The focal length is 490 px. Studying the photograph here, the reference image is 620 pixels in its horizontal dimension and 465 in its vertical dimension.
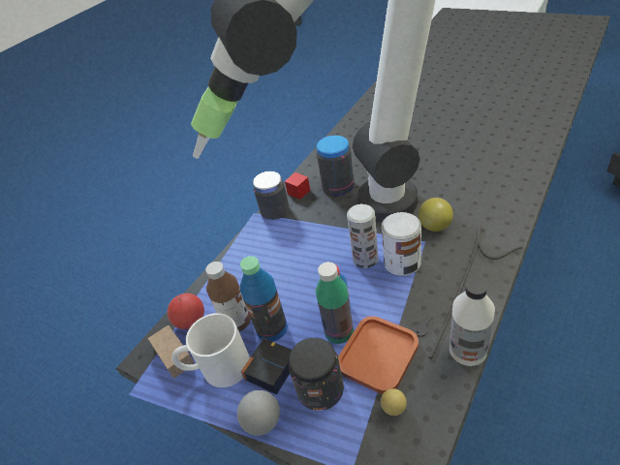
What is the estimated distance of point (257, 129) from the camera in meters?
2.843

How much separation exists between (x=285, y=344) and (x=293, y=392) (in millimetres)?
98

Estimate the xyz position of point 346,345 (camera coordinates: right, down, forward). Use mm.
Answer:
(64, 198, 850)

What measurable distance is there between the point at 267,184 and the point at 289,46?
42.2 centimetres

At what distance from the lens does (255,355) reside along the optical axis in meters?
0.845

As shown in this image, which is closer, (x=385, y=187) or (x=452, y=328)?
(x=452, y=328)

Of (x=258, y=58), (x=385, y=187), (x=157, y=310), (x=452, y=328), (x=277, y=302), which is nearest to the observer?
(x=258, y=58)

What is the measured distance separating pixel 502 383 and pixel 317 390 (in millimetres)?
1001

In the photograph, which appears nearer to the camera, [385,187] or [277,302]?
[277,302]

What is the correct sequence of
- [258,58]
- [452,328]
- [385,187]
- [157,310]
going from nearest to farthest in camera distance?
[258,58] < [452,328] < [385,187] < [157,310]

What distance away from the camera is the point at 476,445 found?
1388 millimetres

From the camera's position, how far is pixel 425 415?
75.3 cm

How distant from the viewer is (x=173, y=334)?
2.951 ft

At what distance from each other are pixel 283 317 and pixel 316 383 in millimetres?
182

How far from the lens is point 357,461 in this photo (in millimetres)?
719

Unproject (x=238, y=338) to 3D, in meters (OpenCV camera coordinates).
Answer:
(-0.119, 0.177, 0.813)

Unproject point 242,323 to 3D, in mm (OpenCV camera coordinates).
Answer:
(-126, 170, 914)

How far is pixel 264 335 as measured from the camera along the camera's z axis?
88.3 centimetres

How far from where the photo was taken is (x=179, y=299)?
0.912 m

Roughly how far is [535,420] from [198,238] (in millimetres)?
1514

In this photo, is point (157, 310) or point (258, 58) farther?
point (157, 310)

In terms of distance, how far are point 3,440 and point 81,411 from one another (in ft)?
0.850

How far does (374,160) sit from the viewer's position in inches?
38.27
